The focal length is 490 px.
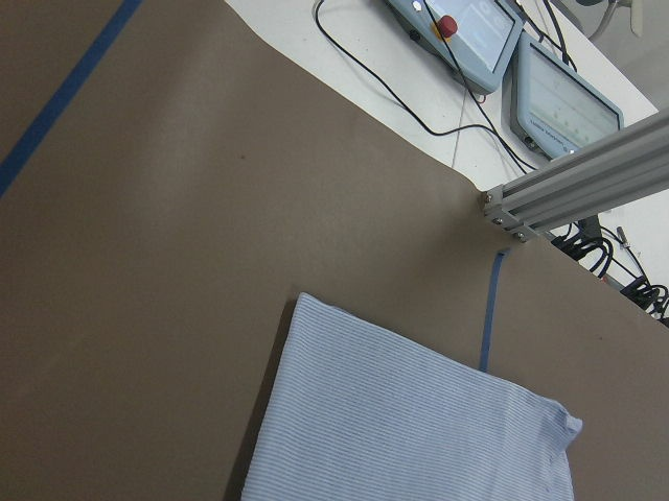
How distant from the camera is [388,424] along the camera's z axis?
37.2 cm

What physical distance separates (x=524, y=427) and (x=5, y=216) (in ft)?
1.427

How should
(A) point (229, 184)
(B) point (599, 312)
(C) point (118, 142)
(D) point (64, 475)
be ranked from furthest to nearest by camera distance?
(B) point (599, 312) > (A) point (229, 184) > (C) point (118, 142) > (D) point (64, 475)

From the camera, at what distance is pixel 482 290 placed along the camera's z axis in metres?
0.477

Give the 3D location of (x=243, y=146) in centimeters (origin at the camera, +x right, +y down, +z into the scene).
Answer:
(-7.1, -8.2, 37.5)

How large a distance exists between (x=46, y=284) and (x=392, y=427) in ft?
0.843

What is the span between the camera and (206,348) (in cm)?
31.5

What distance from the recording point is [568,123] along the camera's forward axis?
83.8cm

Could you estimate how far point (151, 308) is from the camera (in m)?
0.303

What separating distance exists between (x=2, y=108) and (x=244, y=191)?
0.512ft

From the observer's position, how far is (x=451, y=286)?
1.493ft

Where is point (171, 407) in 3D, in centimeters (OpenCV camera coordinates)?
(-9.9, 9.3, 29.4)

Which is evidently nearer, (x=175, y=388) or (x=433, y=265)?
(x=175, y=388)

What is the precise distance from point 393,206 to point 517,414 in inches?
8.66

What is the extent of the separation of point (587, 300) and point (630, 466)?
7.31 inches

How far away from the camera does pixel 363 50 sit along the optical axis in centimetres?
64.7

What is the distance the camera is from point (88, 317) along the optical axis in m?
0.283

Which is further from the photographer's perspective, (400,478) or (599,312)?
(599,312)

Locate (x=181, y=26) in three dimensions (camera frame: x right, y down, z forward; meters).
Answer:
(-0.118, -0.175, 0.374)

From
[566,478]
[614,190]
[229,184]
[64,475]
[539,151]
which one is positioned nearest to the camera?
[64,475]

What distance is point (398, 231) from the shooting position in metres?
0.439

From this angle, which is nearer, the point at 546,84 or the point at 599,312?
the point at 599,312

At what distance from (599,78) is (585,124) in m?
0.241
